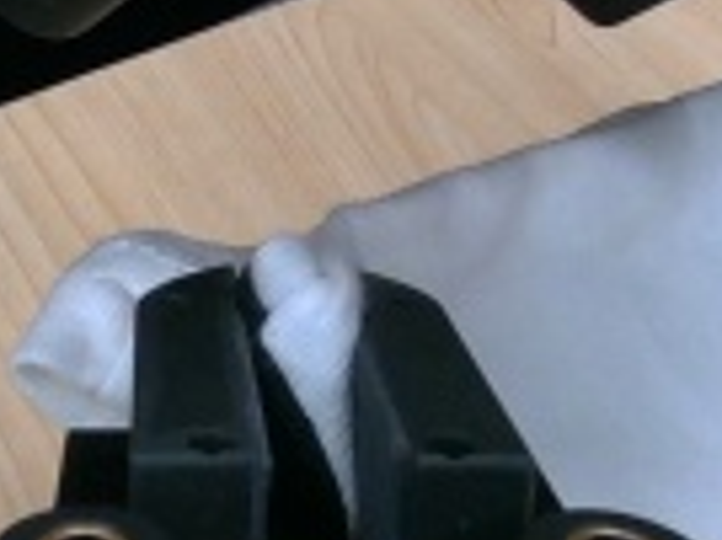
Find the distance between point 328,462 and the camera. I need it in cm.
9.3 centimetres.
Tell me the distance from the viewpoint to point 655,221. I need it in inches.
About 5.0 inches from the camera.
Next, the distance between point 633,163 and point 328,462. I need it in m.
Looks like 0.055 metres.
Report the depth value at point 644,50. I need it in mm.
It's about 383 millimetres away.
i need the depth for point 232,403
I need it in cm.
Maybe 8.3 centimetres.
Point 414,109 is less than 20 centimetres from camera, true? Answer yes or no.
No.
